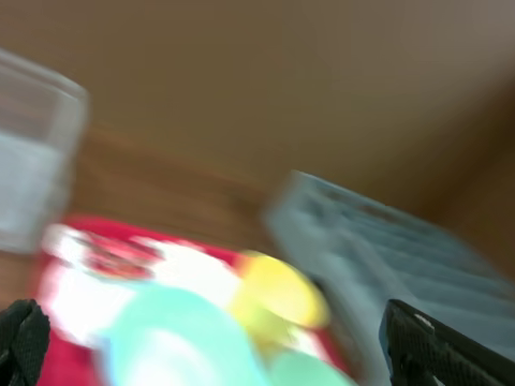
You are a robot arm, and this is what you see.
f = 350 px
[INFO] side shift to align with the yellow cup at pixel column 279, row 294: Right 6.5 centimetres.
[INFO] the yellow cup at pixel column 279, row 294 distance along gripper axis: 19.3 centimetres.
